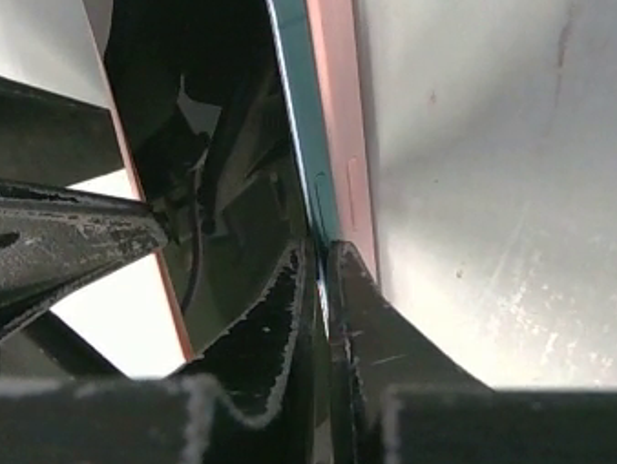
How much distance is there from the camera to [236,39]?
133 mm

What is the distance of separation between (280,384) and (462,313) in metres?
0.09

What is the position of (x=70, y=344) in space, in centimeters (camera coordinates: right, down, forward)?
(-11.8, 5.5, 36.3)

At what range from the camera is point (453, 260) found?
152 mm

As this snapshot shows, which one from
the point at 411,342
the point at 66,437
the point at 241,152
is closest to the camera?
the point at 66,437

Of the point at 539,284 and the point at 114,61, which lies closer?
the point at 539,284

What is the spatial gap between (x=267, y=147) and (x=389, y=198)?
0.098 ft

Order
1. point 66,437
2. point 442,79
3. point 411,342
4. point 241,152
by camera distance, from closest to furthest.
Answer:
point 66,437 < point 411,342 < point 442,79 < point 241,152

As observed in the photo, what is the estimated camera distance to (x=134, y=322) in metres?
0.28

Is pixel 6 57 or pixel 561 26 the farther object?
pixel 6 57

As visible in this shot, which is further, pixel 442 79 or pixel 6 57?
pixel 6 57

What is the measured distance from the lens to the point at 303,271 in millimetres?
124

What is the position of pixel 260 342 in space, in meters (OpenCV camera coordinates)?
(-0.006, 0.014, 0.092)

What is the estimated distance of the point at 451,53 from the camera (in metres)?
0.12

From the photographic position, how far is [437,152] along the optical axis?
13.9 centimetres

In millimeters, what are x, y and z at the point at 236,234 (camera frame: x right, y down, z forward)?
(-17, 0, 169)

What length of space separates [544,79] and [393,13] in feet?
0.10

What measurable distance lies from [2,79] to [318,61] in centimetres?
9.7

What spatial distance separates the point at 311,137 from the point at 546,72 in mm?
43

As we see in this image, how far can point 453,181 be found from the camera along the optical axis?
0.14 metres

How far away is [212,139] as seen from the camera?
15.6 centimetres

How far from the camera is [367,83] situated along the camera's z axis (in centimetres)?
14.2
